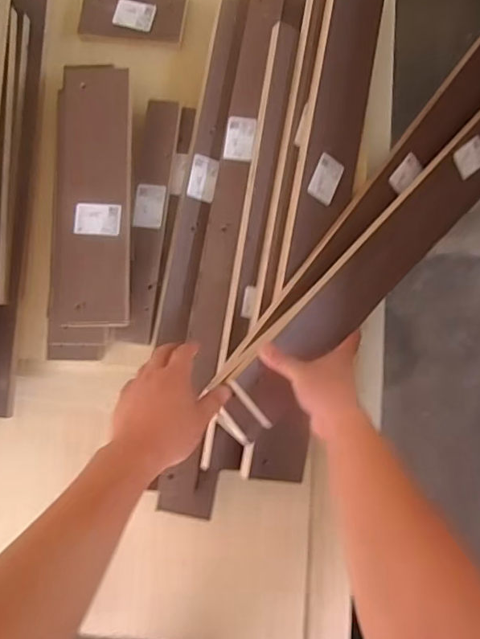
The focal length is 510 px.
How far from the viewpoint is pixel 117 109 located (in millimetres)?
685

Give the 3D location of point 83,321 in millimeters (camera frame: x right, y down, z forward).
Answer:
(-208, 2, 664)

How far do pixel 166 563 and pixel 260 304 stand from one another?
1.332ft

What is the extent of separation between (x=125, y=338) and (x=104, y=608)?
39.9cm

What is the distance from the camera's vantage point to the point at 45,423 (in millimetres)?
782

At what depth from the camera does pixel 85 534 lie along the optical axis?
0.372 m

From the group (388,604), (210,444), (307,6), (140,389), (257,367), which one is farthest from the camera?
(307,6)

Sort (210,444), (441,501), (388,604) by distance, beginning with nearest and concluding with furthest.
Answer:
(388,604) < (210,444) < (441,501)

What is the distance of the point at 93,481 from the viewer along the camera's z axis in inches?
15.75

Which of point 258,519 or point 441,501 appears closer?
point 258,519

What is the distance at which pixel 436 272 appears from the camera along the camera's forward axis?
111.4 centimetres

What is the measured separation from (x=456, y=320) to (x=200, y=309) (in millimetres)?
651

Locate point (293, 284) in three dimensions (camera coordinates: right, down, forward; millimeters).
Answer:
(70, -47, 676)

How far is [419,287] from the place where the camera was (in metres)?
1.124

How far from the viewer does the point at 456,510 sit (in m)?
1.122

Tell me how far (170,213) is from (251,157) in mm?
139

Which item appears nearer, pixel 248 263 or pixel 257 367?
pixel 257 367

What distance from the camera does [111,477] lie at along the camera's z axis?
1.336 feet

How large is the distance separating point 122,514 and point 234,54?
65.7 cm

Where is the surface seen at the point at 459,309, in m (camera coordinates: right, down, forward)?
(0.463, -0.023, 1.112)

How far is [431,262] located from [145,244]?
0.671m

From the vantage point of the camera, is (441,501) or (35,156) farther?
(441,501)

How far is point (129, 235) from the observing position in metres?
0.681
